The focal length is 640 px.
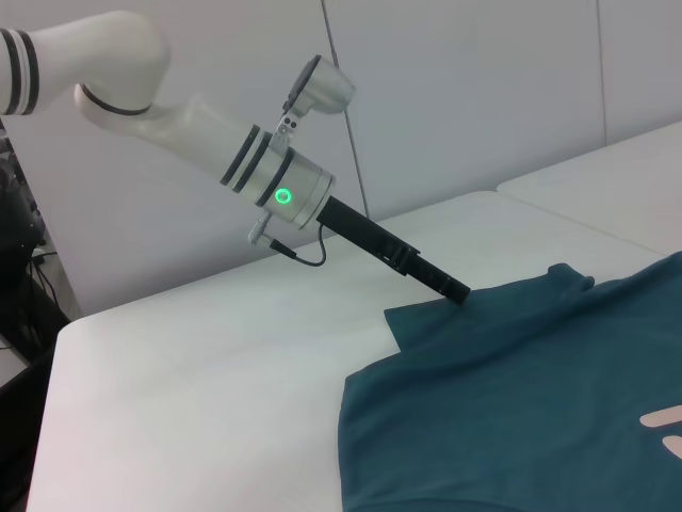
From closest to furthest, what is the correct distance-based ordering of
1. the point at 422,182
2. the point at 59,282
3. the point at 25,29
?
the point at 25,29
the point at 422,182
the point at 59,282

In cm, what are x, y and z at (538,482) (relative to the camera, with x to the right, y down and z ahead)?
(11.3, 13.2, 38.4)

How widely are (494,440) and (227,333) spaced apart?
32.8 centimetres

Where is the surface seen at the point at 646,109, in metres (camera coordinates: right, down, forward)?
(0.446, -0.222, 0.973)

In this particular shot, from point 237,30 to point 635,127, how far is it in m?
0.605

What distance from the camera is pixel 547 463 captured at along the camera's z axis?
0.397 m

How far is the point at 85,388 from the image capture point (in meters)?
0.616

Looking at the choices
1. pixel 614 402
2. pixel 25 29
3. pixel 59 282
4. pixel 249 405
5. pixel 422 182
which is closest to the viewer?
pixel 614 402

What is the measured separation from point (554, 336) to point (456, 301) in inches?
4.18

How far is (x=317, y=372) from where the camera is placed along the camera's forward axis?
55.6 cm

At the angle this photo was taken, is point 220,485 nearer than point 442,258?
Yes

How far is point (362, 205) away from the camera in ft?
2.909

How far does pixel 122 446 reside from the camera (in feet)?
1.696

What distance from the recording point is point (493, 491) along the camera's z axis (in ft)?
1.262

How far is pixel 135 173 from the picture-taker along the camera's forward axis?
0.785 m

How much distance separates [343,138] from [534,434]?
1.699 feet

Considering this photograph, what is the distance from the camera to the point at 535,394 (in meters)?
0.461

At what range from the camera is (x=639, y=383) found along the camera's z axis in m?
0.449

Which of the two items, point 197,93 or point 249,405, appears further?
point 197,93

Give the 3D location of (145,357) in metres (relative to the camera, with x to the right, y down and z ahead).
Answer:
(-0.202, 0.100, 0.651)

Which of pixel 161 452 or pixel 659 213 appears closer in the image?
pixel 161 452

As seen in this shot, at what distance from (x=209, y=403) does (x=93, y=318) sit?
29.6 centimetres

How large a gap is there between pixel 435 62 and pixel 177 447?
58.5 centimetres
